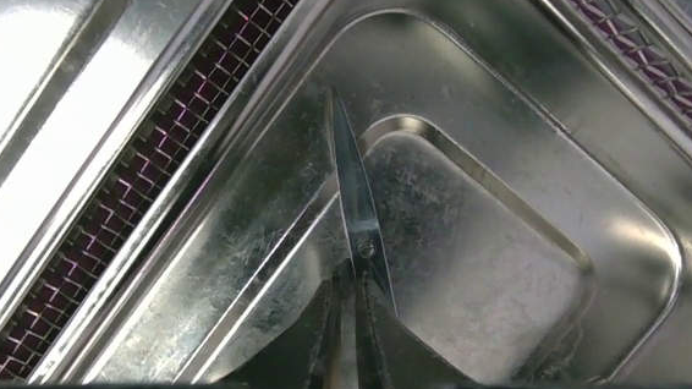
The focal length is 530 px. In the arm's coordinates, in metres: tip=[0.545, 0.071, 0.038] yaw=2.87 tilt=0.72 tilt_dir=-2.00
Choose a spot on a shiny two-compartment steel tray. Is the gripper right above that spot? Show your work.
Shiny two-compartment steel tray: at (627, 240)
Going straight down, the gripper lands at: (343, 280)
Offset right in the image ≈ 0.093 m
Offset up in the image ≈ 0.010 m
Image right, in the arm's axes = (cos(yaw), sin(yaw)) = (cos(2.87), sin(2.87)) = (-0.963, 0.268)
Image up, in the arm's axes = (-sin(yaw), cos(yaw)) = (-0.268, -0.963)
Move = offset right · image right + offset up · image up = 0.093 · (-0.963, 0.268) + 0.010 · (-0.268, -0.963) = (-0.092, 0.015) m
Goal = tip + move = (0.545, 0.071) + (-0.092, 0.015) = (0.453, 0.086) m
Distance to move = √((-0.092)² + 0.015²) = 0.093 m
Lined up (within 0.02 m)? 0.093 ≥ 0.02, so no
